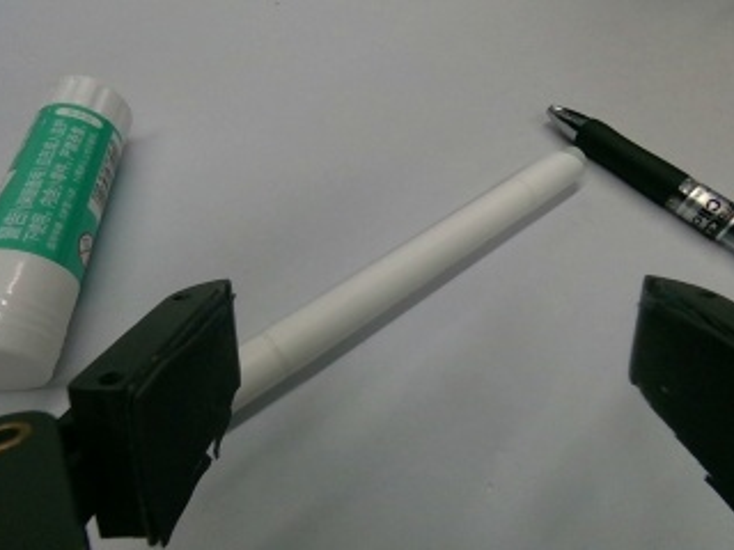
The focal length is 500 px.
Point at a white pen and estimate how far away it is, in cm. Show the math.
Pixel: (411, 262)
Endpoints: (390, 254), (414, 291)
Size in the image = √((414 - 390)² + (291 - 254)²) = 44 px
True size ≈ 1.2 cm
Depth = focal length × true size / size in the image = 500 × 1.2 / 44 = 13.6 cm
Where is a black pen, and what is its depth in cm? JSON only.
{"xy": [709, 211], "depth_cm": 15.5}
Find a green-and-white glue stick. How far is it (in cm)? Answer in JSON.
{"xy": [26, 239], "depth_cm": 12.1}
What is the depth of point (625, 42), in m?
0.224
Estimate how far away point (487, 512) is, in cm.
11.2
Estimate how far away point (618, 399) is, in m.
0.128
